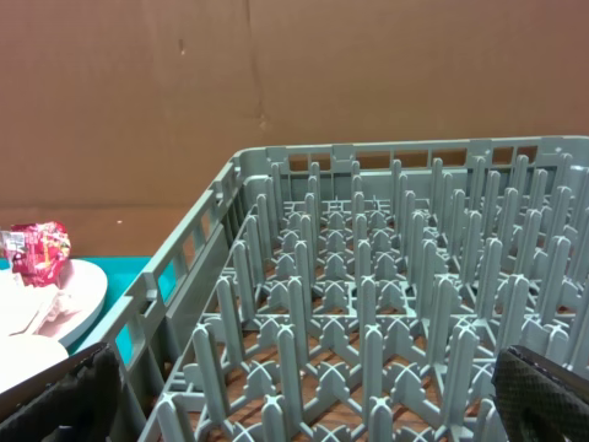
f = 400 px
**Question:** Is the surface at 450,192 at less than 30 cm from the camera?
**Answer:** no

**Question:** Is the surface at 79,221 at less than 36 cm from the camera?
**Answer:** no

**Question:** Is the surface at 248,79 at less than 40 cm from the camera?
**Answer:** no

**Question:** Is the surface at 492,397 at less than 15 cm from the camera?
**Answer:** no

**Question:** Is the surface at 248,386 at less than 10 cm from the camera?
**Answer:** no

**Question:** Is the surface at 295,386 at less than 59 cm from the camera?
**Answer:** yes

